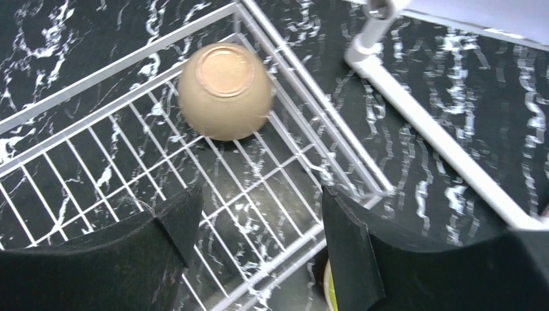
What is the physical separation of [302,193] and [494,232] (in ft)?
0.946

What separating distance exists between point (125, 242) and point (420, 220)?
40.7cm

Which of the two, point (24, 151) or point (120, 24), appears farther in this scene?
point (120, 24)

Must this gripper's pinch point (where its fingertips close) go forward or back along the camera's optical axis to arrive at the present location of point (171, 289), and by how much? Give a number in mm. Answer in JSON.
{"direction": "back", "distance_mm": 44}

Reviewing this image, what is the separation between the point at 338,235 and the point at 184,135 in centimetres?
31.1

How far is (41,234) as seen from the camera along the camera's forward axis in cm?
33.2

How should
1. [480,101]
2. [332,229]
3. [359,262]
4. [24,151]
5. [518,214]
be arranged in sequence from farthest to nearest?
1. [480,101]
2. [518,214]
3. [24,151]
4. [332,229]
5. [359,262]

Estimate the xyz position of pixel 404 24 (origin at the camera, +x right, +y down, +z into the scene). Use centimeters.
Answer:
(21.6, -22.2, 46.2)

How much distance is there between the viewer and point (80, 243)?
0.071m

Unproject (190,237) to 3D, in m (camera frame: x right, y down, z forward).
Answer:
(-0.038, 0.036, 0.128)

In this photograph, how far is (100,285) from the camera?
0.201 ft

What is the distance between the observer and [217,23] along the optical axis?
420mm

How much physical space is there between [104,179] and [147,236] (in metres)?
0.322

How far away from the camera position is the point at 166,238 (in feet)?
0.320

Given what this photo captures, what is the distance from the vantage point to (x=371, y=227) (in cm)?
8.6

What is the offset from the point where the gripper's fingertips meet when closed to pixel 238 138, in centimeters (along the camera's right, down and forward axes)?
(-3.5, -4.1, 18.3)

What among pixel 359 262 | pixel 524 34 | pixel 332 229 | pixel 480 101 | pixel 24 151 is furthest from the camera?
pixel 524 34

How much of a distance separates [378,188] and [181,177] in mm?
241

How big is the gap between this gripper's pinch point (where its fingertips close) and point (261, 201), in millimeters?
226

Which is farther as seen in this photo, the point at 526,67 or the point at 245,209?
the point at 526,67

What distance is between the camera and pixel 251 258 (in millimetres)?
355

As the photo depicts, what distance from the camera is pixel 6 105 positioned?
35.9 cm

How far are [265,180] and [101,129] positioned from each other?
22.7cm

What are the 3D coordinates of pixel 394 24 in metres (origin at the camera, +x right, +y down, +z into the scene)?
(0.198, -0.222, 0.460)

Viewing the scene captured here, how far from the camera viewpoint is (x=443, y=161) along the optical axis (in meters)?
0.417

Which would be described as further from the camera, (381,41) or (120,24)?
(381,41)

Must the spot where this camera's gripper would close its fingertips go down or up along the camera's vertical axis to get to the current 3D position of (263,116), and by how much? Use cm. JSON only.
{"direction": "up", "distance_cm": 6.5}
